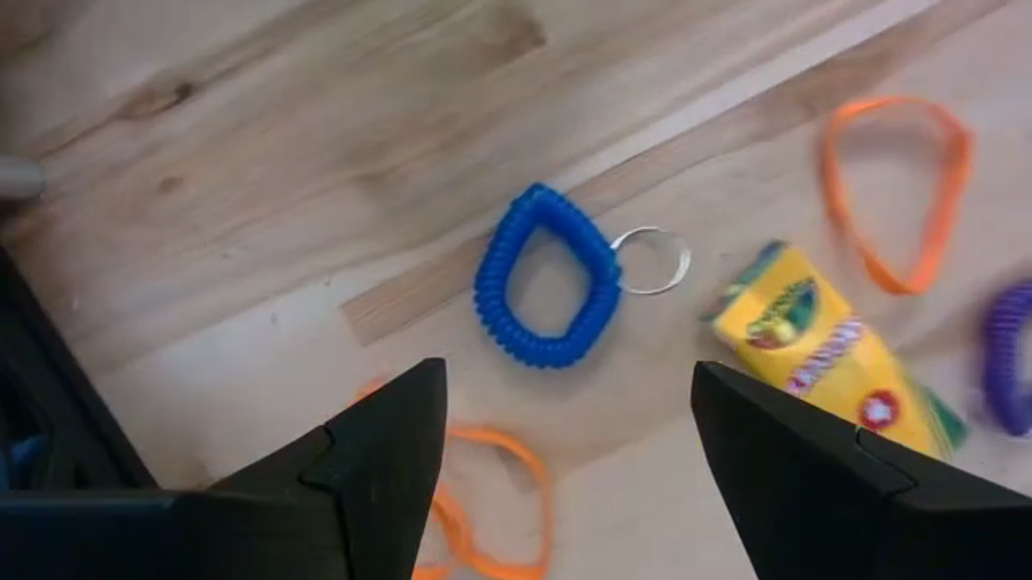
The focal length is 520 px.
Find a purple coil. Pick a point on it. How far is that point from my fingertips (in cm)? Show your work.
Where the fingertips would meet: pixel (568, 385), depth ≈ 11.0 cm
Purple coil: pixel (1002, 343), depth ≈ 17.9 cm
Forward = object depth − fingertip depth = 17.9 − 11.0 = 6.9 cm
Right of the fingertips ≈ 15.7 cm
Down from the fingertips ≈ -0.2 cm
Total distance = √(forward² + right² + down²) = √(6.9² + 15.7² + (-0.2)²) = 17.2 cm
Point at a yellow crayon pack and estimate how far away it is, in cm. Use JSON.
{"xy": [794, 329], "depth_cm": 16.4}
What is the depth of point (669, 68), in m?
0.17
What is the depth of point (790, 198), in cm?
17.4
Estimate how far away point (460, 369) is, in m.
0.17
